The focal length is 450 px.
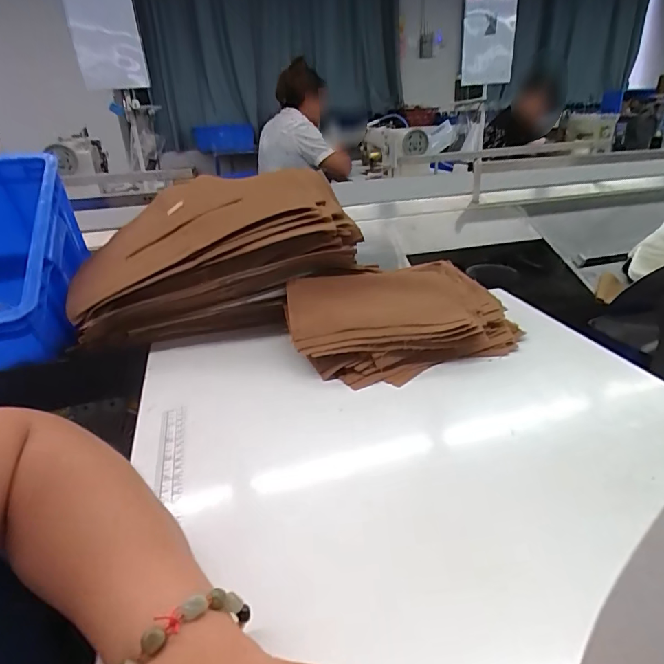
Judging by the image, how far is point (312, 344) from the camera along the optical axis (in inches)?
20.03

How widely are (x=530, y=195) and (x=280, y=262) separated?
83.5 centimetres

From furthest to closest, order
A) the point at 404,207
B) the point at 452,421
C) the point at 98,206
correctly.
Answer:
the point at 404,207 → the point at 98,206 → the point at 452,421

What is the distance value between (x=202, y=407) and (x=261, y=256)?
0.659 feet

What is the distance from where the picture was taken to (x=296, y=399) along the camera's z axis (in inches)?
19.75

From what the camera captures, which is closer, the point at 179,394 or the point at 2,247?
the point at 179,394

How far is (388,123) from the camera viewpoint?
200.3cm

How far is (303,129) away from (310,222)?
146.3cm

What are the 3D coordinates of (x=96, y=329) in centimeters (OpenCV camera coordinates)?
(-29.2, -0.3, 55.8)

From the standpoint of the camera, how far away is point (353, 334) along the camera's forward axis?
1.676 feet

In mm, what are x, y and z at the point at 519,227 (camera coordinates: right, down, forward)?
(427, -237, 1021)

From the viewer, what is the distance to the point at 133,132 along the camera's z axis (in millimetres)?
1575

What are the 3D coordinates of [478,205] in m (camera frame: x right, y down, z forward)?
(0.349, -0.302, 1.074)

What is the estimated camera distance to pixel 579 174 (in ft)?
3.716

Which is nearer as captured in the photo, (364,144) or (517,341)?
(517,341)

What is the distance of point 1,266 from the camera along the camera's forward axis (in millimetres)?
778

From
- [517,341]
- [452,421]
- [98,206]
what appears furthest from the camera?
[98,206]

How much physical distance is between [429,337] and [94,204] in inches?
27.75

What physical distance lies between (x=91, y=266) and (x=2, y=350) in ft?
0.495

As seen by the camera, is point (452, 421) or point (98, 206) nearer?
point (452, 421)

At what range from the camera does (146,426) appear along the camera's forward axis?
1.496 feet

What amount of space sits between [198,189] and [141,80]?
0.946 m

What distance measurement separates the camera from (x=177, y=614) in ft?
0.725
